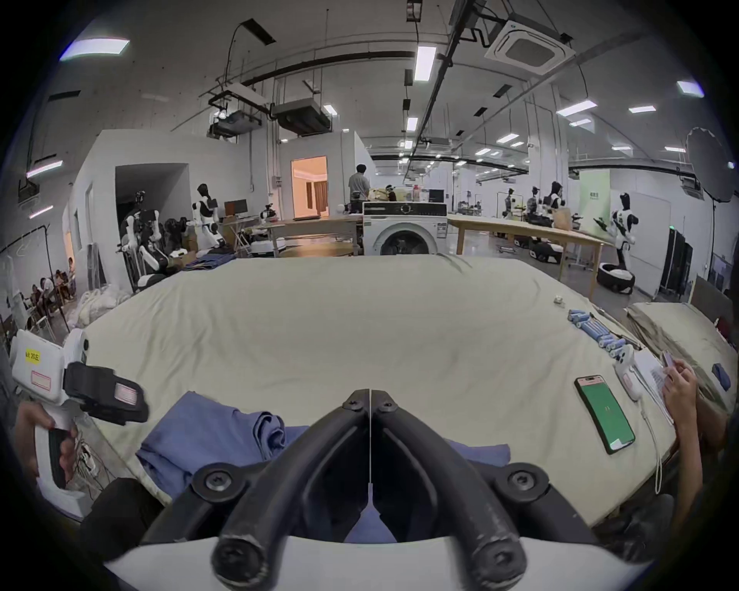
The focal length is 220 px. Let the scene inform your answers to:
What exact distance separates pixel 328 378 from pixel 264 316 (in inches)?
11.58

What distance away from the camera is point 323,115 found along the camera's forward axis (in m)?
4.62

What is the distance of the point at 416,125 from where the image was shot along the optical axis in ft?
18.74

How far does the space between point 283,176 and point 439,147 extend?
570.9 centimetres

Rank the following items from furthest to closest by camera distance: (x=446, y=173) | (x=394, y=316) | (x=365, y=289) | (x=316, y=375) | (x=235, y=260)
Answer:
(x=446, y=173), (x=235, y=260), (x=365, y=289), (x=394, y=316), (x=316, y=375)

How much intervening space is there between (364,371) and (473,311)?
336 millimetres

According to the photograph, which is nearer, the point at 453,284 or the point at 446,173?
the point at 453,284

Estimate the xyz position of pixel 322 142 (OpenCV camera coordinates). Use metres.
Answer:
(-1.380, -4.506, 5.312)

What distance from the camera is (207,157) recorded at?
11.909ft

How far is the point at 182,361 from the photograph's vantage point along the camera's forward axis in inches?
13.13

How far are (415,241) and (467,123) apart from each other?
351.96 inches

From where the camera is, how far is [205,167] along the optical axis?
144.38 inches

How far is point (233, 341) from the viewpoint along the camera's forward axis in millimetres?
418

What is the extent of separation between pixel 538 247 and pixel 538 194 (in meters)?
1.87

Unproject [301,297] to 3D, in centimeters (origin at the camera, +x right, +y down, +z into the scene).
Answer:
(-20.4, 0.4, 63.7)

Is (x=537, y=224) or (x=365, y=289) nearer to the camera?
(x=365, y=289)

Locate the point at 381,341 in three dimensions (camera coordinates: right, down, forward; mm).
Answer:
(23, 91, 427)

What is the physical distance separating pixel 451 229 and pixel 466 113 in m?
8.96

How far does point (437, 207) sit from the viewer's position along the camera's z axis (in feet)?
4.51

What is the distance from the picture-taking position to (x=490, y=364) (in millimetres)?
341

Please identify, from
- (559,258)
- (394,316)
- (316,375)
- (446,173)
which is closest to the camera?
(316,375)

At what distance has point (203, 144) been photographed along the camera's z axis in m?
3.39

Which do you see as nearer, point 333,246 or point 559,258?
point 333,246
